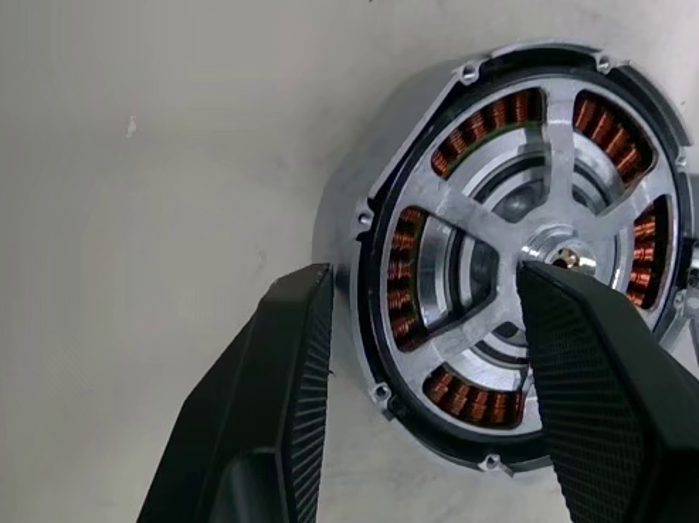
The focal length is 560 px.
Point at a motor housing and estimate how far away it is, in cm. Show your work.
Position in the image: (496, 288)
Opposite edges: (368, 389), (649, 81)
Size in the image = sqrt((649 - 368)^2 + (389 - 81)^2) = 417 px
Real size: about 8.1 cm
Distance from the camera = focal length * real size / size in the image = 560 * 8.1 / 417 = 10.9 cm
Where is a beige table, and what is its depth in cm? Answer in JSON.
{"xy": [129, 90], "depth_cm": 11.3}
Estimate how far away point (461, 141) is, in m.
0.103
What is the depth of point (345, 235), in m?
0.104
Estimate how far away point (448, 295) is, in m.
0.105
